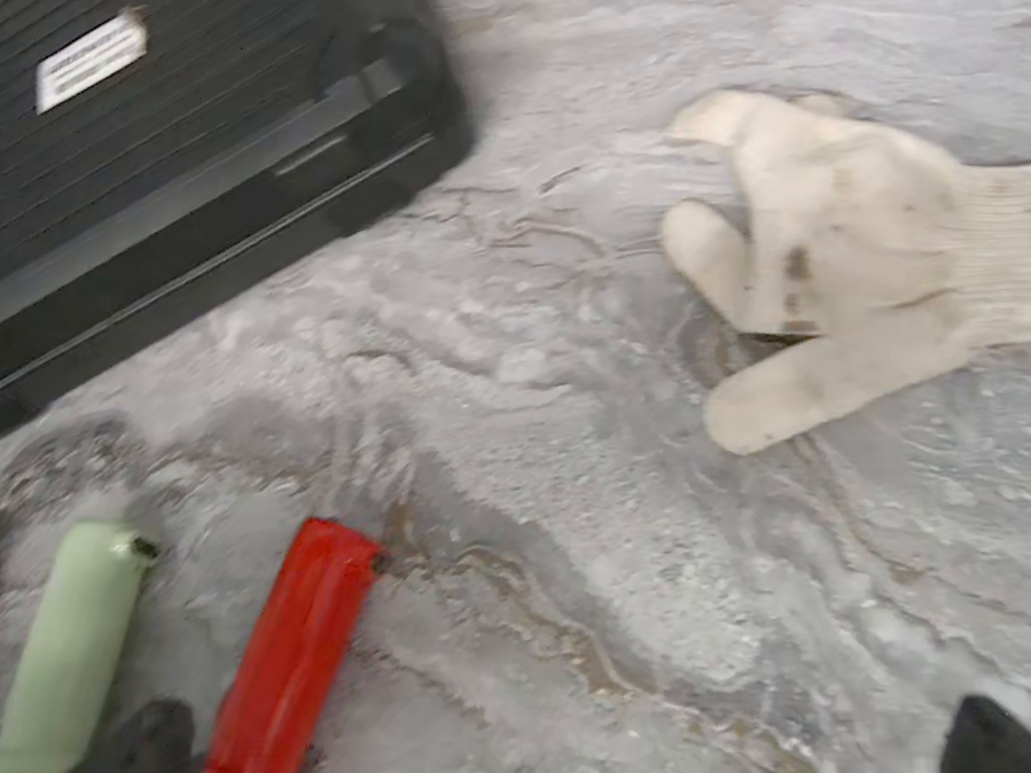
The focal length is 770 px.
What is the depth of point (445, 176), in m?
0.415
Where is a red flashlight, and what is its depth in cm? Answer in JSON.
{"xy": [298, 645], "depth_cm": 30.0}
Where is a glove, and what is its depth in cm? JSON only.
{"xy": [910, 257], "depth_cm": 30.2}
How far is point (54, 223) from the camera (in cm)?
37.2
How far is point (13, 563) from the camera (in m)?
0.392
